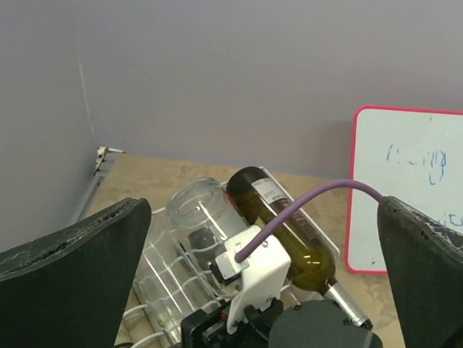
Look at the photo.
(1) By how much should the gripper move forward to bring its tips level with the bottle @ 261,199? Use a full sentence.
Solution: The approach depth from the fingertips to the bottle @ 261,199 is about 23.7 cm.
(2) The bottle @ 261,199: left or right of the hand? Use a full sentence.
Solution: To bring the tool in line with the bottle @ 261,199, nudge it left.
